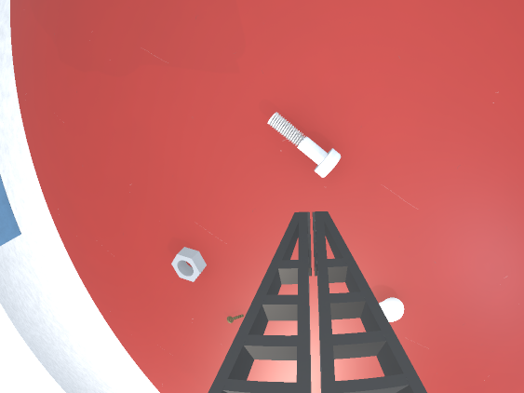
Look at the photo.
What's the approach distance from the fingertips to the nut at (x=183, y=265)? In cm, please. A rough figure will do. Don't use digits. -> Six centimetres.
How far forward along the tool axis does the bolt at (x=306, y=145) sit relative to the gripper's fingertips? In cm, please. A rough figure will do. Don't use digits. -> Seven centimetres.
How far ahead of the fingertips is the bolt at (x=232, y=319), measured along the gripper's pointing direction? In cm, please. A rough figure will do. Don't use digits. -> Three centimetres.
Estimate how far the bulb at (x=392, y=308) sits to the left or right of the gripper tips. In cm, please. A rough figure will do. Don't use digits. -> Right by seven centimetres.
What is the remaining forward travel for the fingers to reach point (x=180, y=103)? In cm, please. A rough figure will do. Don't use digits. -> Twelve centimetres.
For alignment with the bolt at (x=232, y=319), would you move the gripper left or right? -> Left.
